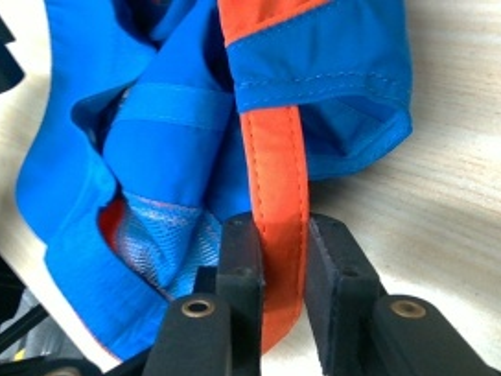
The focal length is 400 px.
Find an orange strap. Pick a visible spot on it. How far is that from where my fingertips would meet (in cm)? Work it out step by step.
Where the fingertips would meet: at (277, 244), depth ≈ 11.2 cm
Orange strap: at (269, 124), depth ≈ 8.9 cm
Ahead = object depth - fingertip depth = 8.9 - 11.2 = -2.3 cm
Right of the fingertips ≈ -0.4 cm
Down from the fingertips ≈ -2.8 cm
Straight-line distance = √(ahead² + right² + down²) = √((-2.3)² + (-0.4)² + (-2.8)²) = 3.6 cm
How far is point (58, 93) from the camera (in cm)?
24.2
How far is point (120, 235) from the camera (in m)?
0.156
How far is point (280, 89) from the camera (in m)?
0.087
